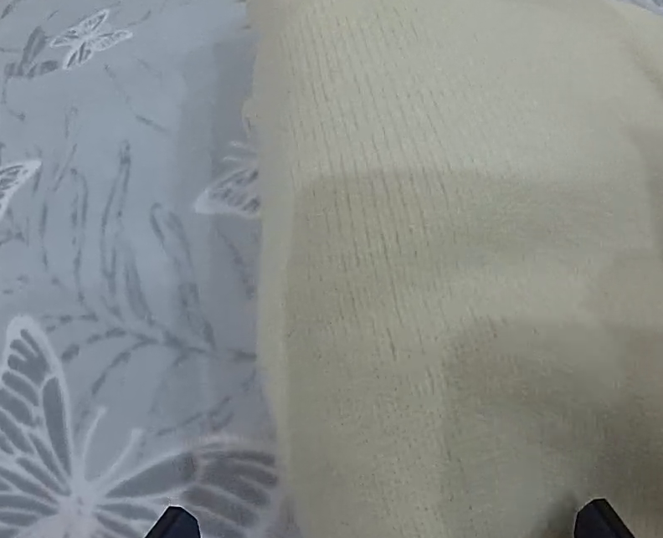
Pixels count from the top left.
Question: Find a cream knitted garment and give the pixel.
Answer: (520, 289)

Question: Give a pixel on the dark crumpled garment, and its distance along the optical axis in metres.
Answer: not in view

